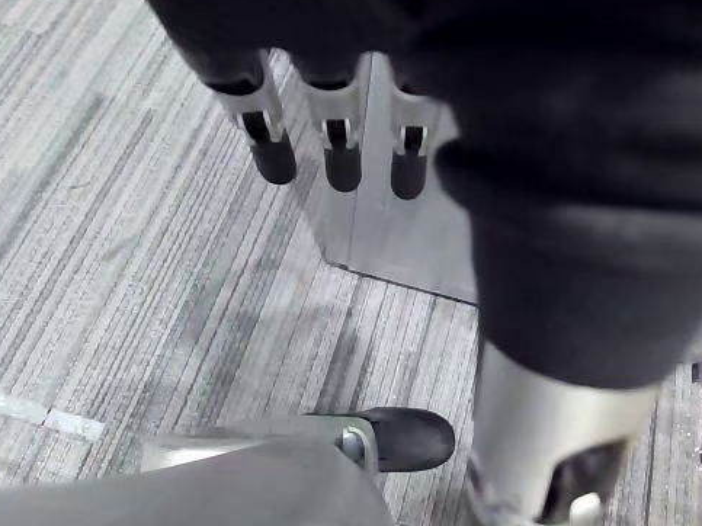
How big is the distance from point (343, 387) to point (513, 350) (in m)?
0.457

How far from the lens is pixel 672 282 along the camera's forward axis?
0.190ft

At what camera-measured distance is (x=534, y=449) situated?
108 mm

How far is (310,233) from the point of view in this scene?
58.1 centimetres

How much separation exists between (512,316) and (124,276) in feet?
1.860

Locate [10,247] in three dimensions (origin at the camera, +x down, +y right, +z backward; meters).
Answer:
(-0.018, -0.403, -0.568)

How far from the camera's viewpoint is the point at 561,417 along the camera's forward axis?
9.7 centimetres

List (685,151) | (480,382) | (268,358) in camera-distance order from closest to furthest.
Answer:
(685,151) < (480,382) < (268,358)

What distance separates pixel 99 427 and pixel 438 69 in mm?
566

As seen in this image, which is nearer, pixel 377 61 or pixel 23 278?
pixel 377 61

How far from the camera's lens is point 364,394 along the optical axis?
1.705 ft

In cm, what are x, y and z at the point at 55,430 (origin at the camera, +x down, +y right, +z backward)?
(18.1, -31.6, -50.5)

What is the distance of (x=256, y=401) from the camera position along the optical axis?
51.5cm

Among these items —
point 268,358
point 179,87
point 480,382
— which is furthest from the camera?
point 179,87

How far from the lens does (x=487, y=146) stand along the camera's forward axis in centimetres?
6.2

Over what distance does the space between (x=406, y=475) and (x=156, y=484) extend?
0.379 metres

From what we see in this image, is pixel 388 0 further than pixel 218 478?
No

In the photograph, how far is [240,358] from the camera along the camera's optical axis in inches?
20.87

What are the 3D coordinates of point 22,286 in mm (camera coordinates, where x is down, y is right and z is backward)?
(29, -381, -554)

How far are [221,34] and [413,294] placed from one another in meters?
0.501

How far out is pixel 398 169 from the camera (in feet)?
0.629

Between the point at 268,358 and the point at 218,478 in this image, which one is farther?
the point at 268,358

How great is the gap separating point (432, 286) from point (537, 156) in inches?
18.79
